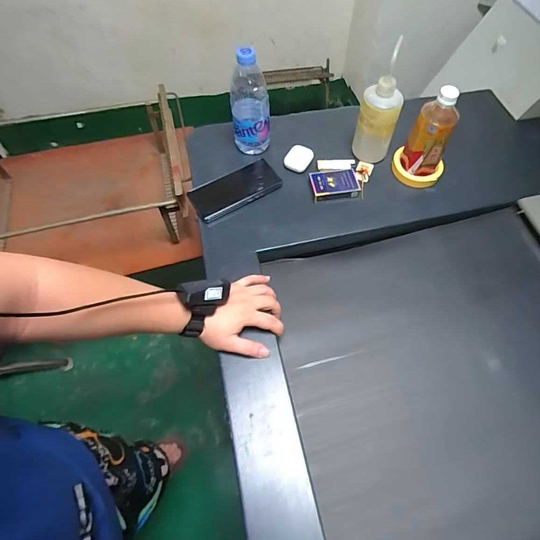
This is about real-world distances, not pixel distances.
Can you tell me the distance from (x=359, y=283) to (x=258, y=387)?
0.825 feet

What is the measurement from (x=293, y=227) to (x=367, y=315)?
20.4 cm

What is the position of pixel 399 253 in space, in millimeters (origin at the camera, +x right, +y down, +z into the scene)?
(242, -31, 675)

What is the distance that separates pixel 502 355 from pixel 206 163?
62.0 centimetres

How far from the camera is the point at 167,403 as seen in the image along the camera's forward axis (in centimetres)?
136.4

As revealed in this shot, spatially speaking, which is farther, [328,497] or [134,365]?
[134,365]

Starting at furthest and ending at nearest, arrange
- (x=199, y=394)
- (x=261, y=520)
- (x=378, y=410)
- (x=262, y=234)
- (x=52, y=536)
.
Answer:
(x=199, y=394)
(x=262, y=234)
(x=378, y=410)
(x=261, y=520)
(x=52, y=536)

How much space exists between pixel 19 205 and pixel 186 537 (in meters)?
1.089

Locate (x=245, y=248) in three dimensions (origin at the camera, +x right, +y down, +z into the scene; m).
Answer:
(-0.041, -0.039, 0.653)

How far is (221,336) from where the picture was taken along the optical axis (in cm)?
54.1

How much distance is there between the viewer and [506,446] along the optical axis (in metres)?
0.509

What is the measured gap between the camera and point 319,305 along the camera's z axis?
0.640 m

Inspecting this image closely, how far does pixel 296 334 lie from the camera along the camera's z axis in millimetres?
616

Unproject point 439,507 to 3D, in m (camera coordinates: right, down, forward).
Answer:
(0.227, 0.312, 0.495)

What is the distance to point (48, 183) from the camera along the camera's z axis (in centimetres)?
119.2

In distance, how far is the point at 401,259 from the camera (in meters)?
0.669

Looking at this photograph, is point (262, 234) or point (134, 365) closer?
point (262, 234)

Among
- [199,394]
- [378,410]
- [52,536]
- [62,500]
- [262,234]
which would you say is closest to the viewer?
[52,536]

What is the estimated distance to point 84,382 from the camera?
1421 mm

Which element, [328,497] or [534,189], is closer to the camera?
[328,497]

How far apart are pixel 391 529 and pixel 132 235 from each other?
91.3 centimetres

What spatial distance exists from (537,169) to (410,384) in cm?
52.4

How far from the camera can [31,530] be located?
1.018ft
